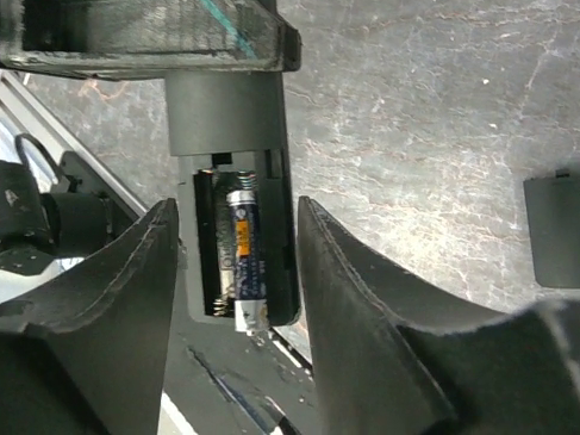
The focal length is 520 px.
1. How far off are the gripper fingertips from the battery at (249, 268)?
2.0 cm, roughly.
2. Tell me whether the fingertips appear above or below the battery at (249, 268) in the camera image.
In the camera image, the fingertips are above the battery at (249, 268).
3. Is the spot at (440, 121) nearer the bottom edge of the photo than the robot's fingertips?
No.
